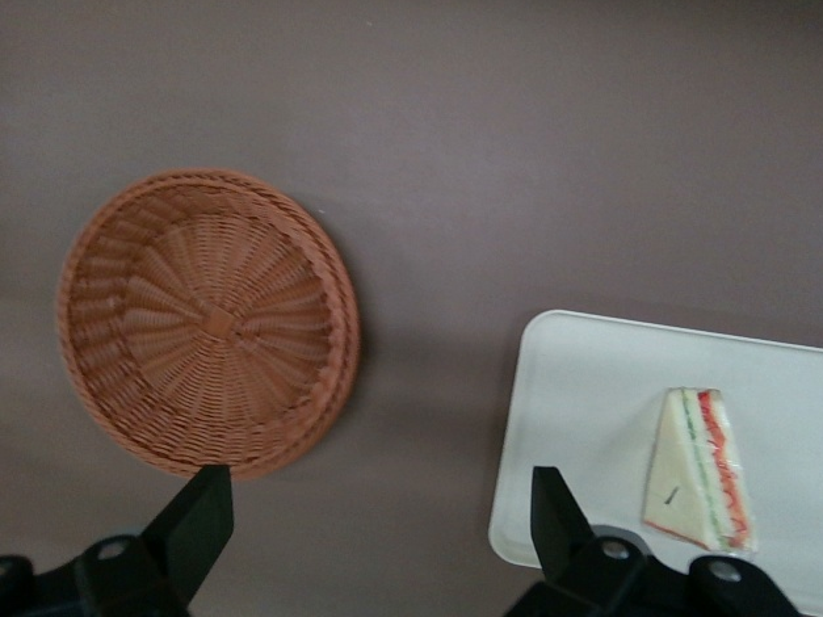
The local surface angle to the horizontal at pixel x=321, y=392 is 57 degrees.
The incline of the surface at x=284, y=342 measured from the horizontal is 1 degree.
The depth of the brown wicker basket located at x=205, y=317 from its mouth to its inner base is 45 millimetres.
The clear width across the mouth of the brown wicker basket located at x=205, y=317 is 274 millimetres.
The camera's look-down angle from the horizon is 81 degrees.
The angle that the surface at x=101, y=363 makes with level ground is 58 degrees.
